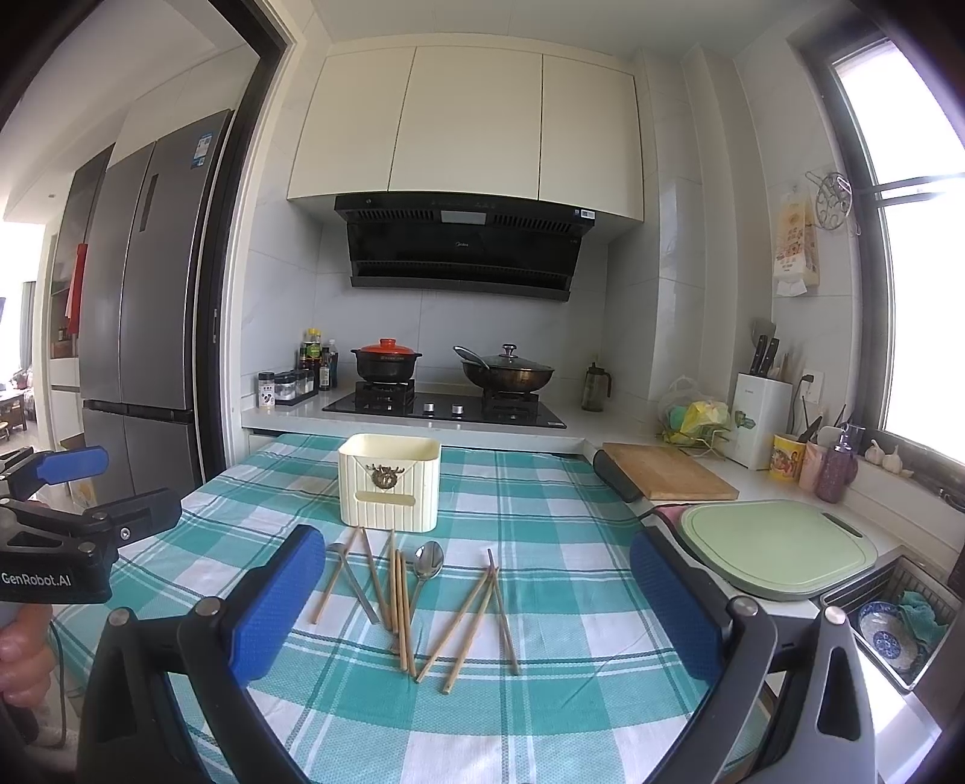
Suppose the arm on whichever side of the frame is closer handles the wooden board at [664, 474]. Is that the right-side arm?
=> yes
Measuring x from the photo's centre, increasing to the right, is the wooden board at [664, 474]'s horizontal error positive or negative?
=> positive
